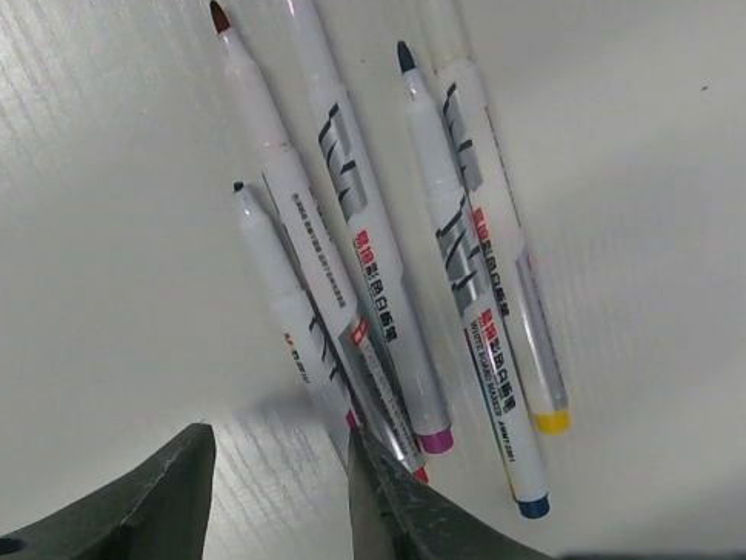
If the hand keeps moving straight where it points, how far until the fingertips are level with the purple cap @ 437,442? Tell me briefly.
1.0 cm.
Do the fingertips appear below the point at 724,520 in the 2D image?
No.
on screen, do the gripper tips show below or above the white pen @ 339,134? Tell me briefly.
In the photo, the gripper tips are below the white pen @ 339,134.
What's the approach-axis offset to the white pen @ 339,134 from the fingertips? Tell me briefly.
5.0 cm ahead.
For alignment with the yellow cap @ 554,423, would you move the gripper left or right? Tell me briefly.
Right, as far as I can tell.
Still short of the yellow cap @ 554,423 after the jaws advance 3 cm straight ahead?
no
